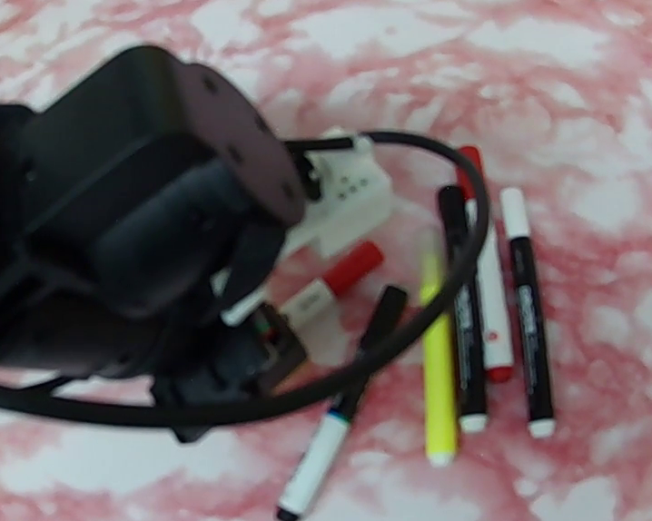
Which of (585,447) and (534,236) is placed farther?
(534,236)

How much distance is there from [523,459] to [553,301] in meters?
0.091

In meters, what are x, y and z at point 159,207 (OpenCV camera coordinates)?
(-0.041, -0.013, 0.147)

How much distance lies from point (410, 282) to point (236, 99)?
0.206 m

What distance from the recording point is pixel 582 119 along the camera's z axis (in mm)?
374

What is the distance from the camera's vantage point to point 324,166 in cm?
25.3

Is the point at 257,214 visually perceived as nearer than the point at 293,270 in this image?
Yes

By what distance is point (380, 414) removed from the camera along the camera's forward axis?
13.00 inches

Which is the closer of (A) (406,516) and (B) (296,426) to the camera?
(A) (406,516)

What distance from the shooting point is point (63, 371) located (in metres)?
0.196

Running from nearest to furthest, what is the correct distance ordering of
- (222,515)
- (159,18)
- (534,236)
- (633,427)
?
(633,427)
(222,515)
(534,236)
(159,18)

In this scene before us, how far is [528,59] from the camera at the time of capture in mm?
400

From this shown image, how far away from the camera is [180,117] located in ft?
0.452

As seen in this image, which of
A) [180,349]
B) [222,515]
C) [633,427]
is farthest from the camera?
[222,515]

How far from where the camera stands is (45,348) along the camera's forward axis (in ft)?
0.577

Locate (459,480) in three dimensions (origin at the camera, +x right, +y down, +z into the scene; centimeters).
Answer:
(7.6, 11.6, 30.7)

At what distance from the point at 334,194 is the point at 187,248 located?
0.362 feet

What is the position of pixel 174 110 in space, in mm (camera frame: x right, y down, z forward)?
(-35, -36, 138)

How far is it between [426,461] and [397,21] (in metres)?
0.314

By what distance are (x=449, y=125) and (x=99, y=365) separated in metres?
0.279

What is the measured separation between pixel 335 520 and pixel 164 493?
10.5cm

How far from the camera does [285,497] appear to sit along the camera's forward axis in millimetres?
308

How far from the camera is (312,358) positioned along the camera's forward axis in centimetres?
35.1
